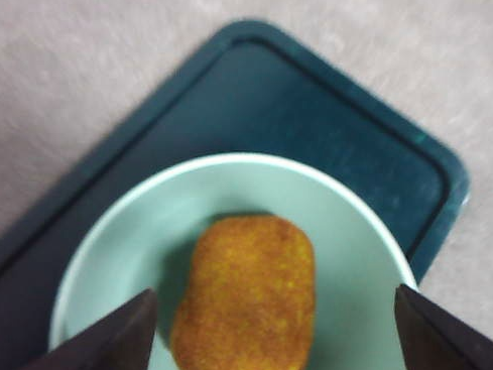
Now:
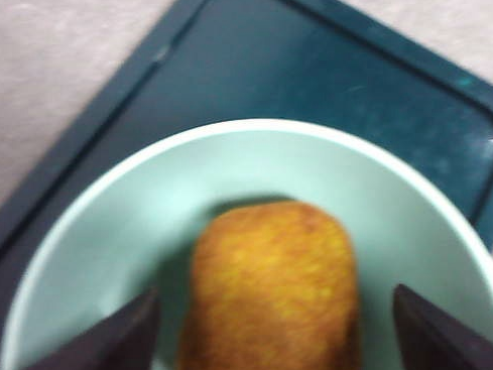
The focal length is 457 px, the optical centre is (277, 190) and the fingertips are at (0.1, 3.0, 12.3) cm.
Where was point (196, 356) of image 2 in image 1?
[189, 324]
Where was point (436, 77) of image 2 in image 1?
[397, 132]
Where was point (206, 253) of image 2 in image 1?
[204, 248]
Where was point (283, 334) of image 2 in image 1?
[256, 311]
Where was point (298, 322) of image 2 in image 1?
[268, 304]
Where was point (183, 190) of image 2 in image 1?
[191, 201]
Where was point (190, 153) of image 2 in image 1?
[202, 176]
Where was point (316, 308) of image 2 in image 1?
[282, 295]
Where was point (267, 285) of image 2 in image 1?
[248, 275]
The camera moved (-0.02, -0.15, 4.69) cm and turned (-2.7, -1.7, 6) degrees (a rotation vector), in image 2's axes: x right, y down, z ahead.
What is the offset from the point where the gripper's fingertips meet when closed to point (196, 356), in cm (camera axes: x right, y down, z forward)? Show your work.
In image 1: (189, 324)
Lens distortion: small
With the camera's turn undone = (189, 324) rotated by (2.7, 1.7, -6) degrees = (217, 308)
Shift in y = 308 − 356 = -48 px
Pixels from centre = 308 − 190 = 118 px
Depth = (focal length × move down − pixels from centre × move ahead) / shift = (457 × (-0.15) − 118 × 4.69) / (-48) = (-68.55 − 553.42) / (-48) = -621.97 / (-48) = 13.0 cm
Right of the camera = (x − centre x) × depth / focal length = (196 − 277) × 13.0 / 457 = -2.3 cm
Down from the camera = (y − centre y) × depth / focal length = (356 − 190) × 13.0 / 457 = 4.7 cm
Offset = (right, down, depth) − fingertips = (-2.3, 4.7, 13.0) − (0.1, 3.0, 12.3) = (-2.4, 1.7, 0.7) cm
Would the fingertips close on that exact spot? no
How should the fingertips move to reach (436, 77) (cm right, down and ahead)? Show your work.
In image 1: (397, 132)
Lens distortion: small
With the camera's turn undone = (397, 132) rotated by (2.7, 1.7, -6) degrees = (405, 96)
Shift in x = 405 − 436 = -31 px
Pixels from centre = 405 − 277 = 128 px
Depth = (focal length × move right − pixels from centre × move ahead) / shift = (457 × (-0.02) − 128 × 4.69) / (-31) = (-9.14 − 600.32) / (-31) = -609.46 / (-31) = 19.7 cm
Right of the camera = (x − centre x) × depth / focal length = (436 − 277) × 19.7 / 457 = 6.9 cm
Down from the camera = (y − centre y) × depth / focal length = (77 − 190) × 19.7 / 457 = -4.9 cm
Offset = (right, down, depth) − fingertips = (6.9, -4.9, 19.7) − (0.1, 3.0, 12.3) = (6.8, -7.9, 7.4) cm
Would the fingertips close on that exact spot? no
